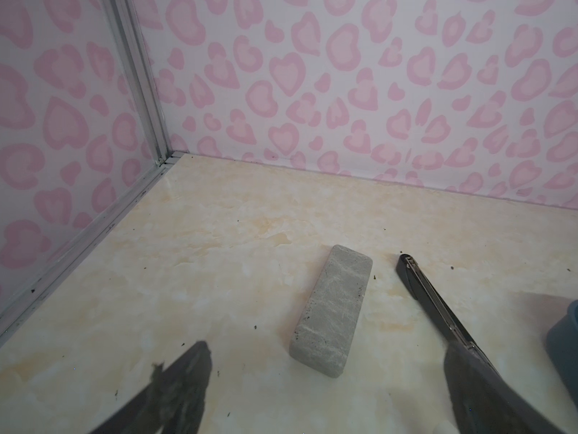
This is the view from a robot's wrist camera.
What forward distance along the gripper's pointing direction separates the fingertips from the grey speckled block, in centimetres? Round it. Leave out the unit.
14
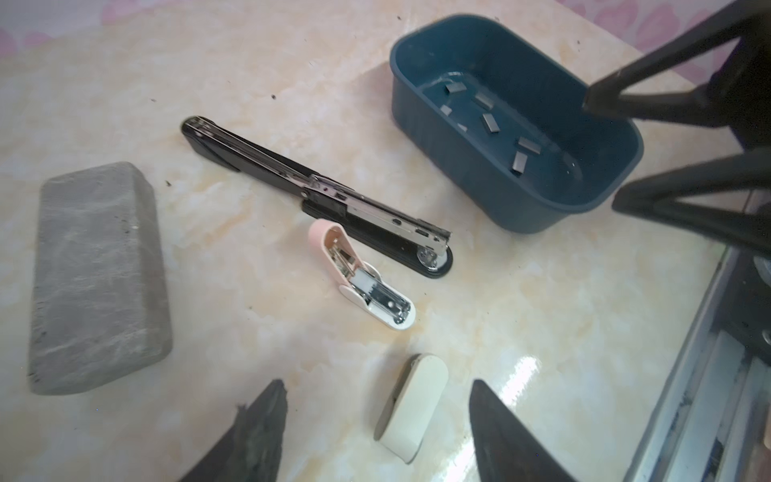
What forward distance along the gripper's pointing direction separates the fingertips from the blue tray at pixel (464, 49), in centimetres? Round it. Leave out the unit.
34
